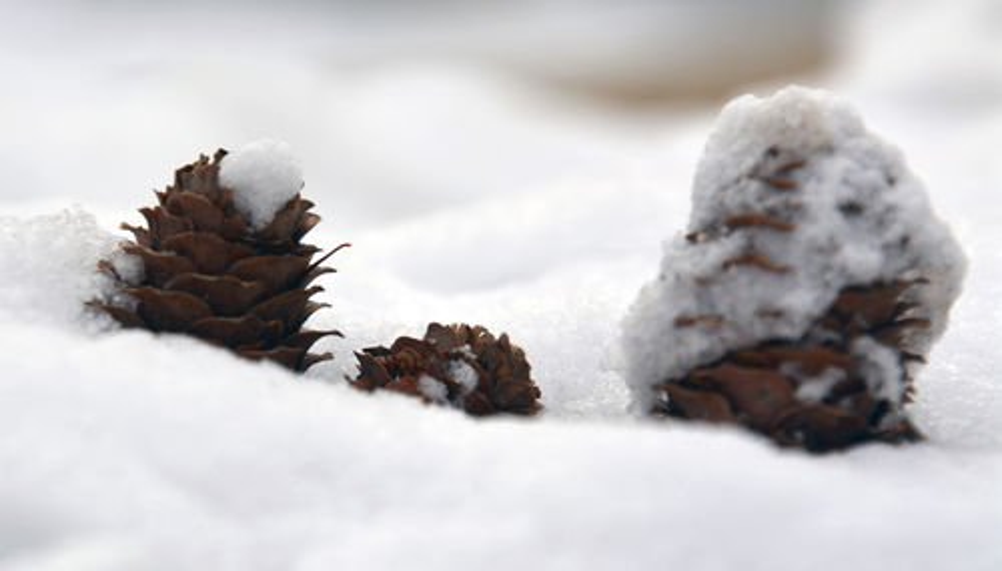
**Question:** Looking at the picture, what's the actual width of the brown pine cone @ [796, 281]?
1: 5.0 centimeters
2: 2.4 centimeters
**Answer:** 1

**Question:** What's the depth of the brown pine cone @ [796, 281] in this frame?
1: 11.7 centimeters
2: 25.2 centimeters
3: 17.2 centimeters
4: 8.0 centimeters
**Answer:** 2

